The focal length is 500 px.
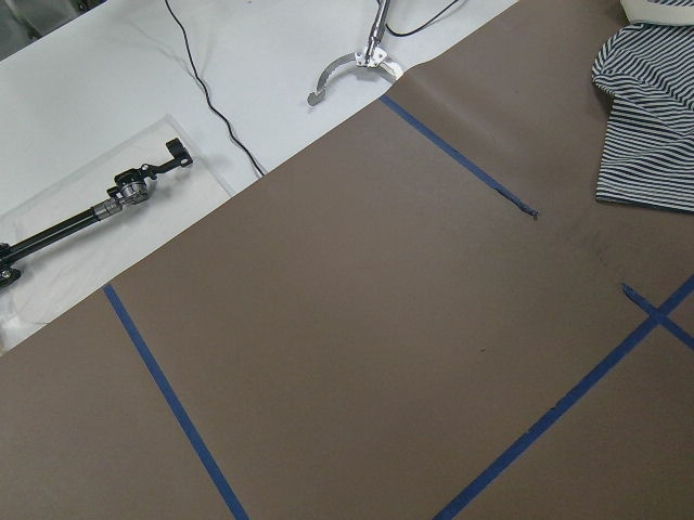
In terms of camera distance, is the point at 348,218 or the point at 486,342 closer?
the point at 486,342

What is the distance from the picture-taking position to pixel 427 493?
1.396 feet

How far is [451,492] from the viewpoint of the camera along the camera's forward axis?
423mm

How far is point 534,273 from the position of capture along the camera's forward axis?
50.5cm

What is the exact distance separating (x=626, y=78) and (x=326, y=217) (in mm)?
391

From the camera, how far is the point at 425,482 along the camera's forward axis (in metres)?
0.43

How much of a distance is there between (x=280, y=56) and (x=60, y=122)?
1.284 ft

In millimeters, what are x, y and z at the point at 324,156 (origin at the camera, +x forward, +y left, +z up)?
(611, 28, 129)

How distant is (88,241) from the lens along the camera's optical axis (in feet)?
2.40

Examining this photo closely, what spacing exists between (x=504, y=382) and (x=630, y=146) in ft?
1.02

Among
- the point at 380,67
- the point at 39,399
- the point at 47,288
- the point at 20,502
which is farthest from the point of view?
the point at 380,67

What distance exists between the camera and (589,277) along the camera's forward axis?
49.4cm

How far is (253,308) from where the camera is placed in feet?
1.74

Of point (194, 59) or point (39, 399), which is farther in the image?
point (194, 59)

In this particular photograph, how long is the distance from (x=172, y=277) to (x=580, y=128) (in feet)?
1.62

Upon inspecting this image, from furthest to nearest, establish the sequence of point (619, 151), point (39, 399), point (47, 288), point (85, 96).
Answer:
1. point (85, 96)
2. point (47, 288)
3. point (619, 151)
4. point (39, 399)

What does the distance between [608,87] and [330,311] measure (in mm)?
423

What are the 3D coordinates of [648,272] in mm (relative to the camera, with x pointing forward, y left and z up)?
(489, -293, -9)

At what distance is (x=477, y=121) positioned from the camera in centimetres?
60.4

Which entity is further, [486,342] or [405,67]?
[405,67]

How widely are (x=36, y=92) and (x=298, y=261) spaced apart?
0.69 metres

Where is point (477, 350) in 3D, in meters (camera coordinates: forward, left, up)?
(0.476, -0.123, -0.083)

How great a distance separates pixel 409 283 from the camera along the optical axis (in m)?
0.52
